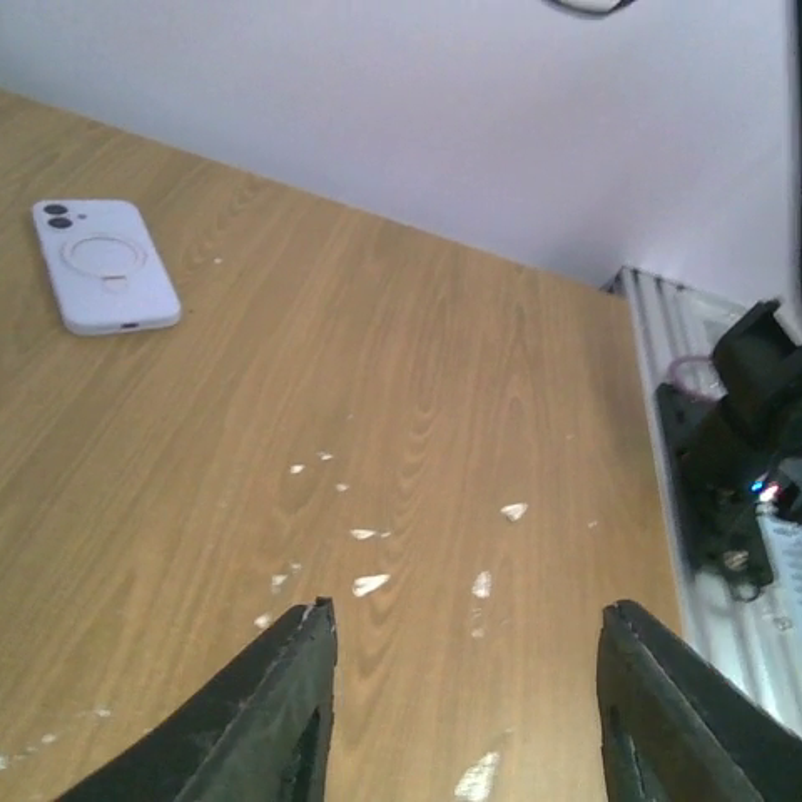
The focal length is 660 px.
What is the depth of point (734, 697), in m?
0.065
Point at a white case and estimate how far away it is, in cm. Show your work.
Position in the image: (111, 279)
Edge pixels: (50, 279), (154, 249)
Span in pixels = √((154 - 50)² + (279 - 249)²) = 108 px
True span ≈ 7.9 cm
Distance from the camera = focal length × true span / span in pixels = 660 × 7.9 / 108 = 48.3 cm
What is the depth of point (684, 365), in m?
0.654
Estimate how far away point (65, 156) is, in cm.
58.1
